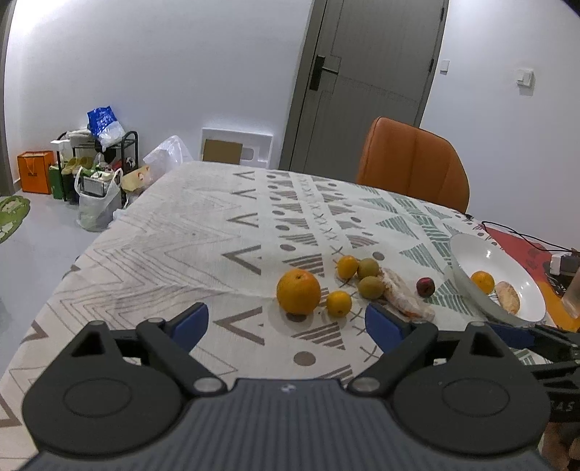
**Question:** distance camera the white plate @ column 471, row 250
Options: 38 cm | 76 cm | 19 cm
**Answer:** 38 cm

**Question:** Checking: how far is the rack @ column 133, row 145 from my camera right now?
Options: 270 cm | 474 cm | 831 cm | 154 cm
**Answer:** 154 cm

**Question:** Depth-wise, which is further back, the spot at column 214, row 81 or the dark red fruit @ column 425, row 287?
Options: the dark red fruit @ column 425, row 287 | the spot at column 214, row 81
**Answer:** the spot at column 214, row 81

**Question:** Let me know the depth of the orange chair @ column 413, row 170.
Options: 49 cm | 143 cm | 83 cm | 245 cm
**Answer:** 83 cm

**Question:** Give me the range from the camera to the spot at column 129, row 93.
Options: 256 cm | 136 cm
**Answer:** 136 cm

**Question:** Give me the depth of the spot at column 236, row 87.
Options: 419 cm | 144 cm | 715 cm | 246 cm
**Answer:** 144 cm

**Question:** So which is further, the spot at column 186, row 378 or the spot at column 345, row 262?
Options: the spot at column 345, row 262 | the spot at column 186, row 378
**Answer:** the spot at column 345, row 262

